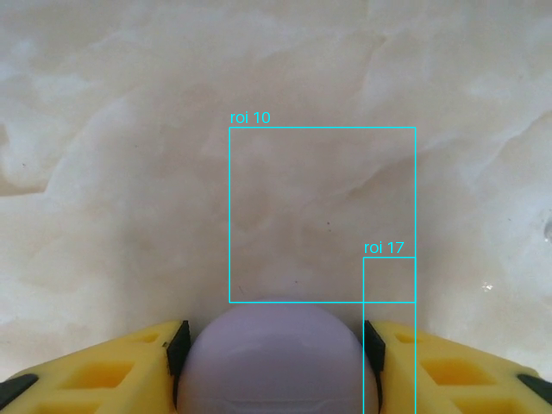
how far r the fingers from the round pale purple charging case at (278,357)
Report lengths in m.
0.019 m
